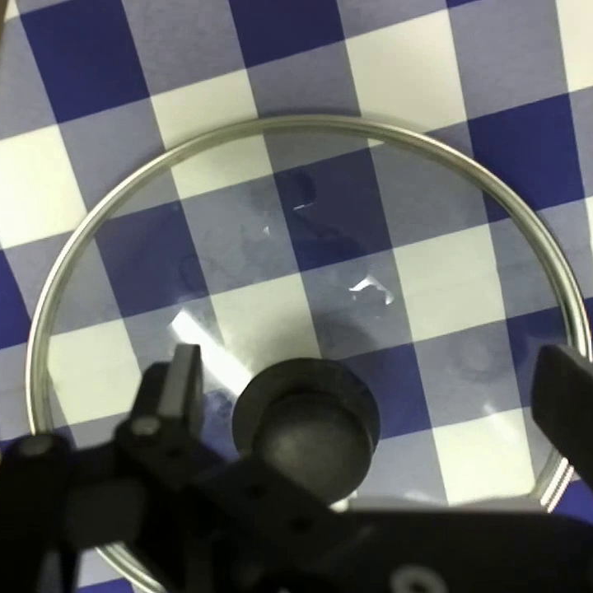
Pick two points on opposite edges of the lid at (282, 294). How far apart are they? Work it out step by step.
Physical span ≈ 23.4 cm
Opposite edges: (61, 252), (590, 353)
Span in the image = √((590 − 61)² + (353 − 252)²) = 539 px
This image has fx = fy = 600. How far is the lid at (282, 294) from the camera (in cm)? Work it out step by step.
Depth = focal length × physical span ÷ span in the image = 600 × 23.4 ÷ 539 = 26.0 cm
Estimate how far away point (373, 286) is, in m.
0.263
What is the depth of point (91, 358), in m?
0.278
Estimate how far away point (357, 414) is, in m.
0.221
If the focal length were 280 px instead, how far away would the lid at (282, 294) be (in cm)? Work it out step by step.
Depth = focal length × physical span ÷ span in the image = 280 × 23.4 ÷ 539 = 12.2 cm
